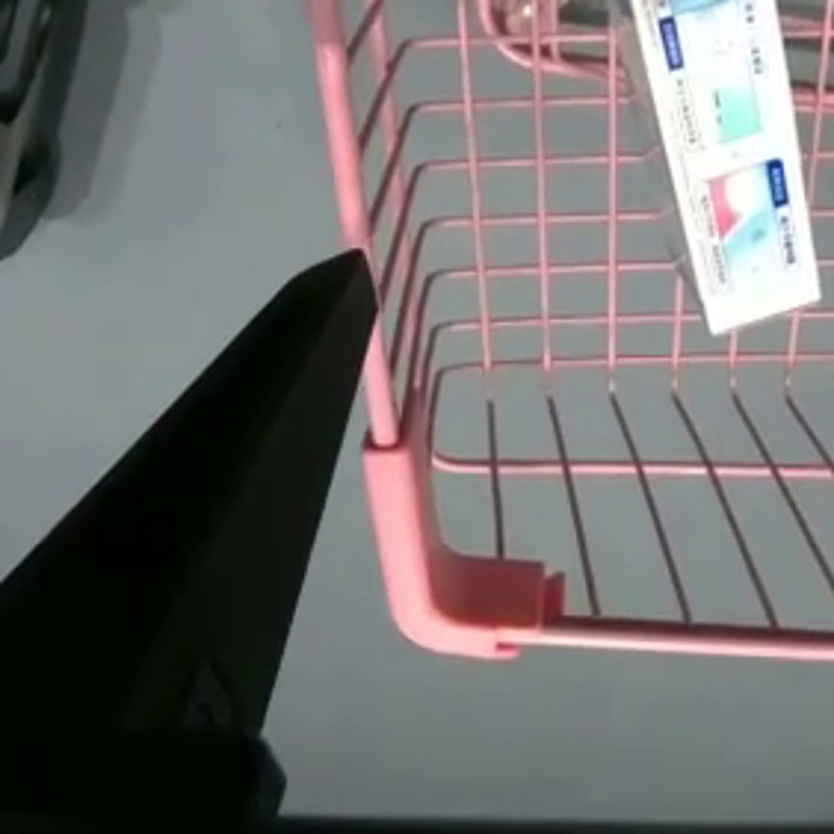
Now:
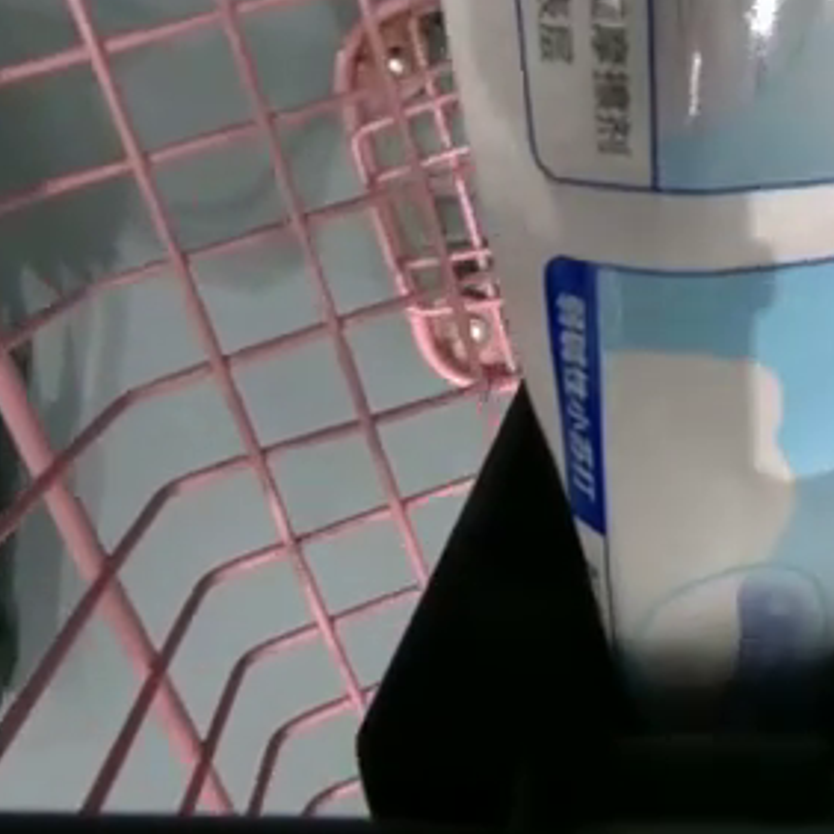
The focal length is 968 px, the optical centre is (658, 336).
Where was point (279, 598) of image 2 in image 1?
[293, 205]
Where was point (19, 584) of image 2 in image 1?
[64, 128]
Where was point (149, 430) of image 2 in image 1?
[210, 20]
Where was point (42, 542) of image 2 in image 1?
[90, 96]
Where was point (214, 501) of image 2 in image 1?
[256, 101]
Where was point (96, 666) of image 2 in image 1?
[121, 217]
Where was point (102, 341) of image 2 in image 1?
out of view
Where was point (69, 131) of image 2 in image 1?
out of view
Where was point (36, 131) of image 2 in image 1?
out of view
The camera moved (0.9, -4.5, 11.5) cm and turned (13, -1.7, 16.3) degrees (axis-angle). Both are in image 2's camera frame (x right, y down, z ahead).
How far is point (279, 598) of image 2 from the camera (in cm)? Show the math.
In image 1: (293, 205)
Lens distortion: small
Without the rotation = (293, 205) rotated by (-13, 1.7, -16.3) degrees = (332, 526)
Shift in y = 526 - 598 = -72 px
Pixels from centre = 526 - 336 = 190 px
Depth = (focal length * move down - pixels from centre * move ahead) / shift = (968 * (-4.5) - 190 * 11.5) / (-72) = (-4356 - 2185) / (-72) = -6541 / (-72) = 90.8 cm
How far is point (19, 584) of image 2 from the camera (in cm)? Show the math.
In image 1: (64, 128)
Lens distortion: small
Without the rotation = (64, 128) rotated by (-13, 1.7, -16.3) degrees = (101, 516)
Shift in x = 101 - 19 = 82 px
Pixels from centre = 101 - 658 = -557 px
Depth = (focal length * move right - pixels from centre * move ahead) / shift = (968 * 0.9 - (-557) * 11.5) / 82 = (871.2 - (-6405.5)) / 82 = 7276.7 / 82 = 88.7 cm
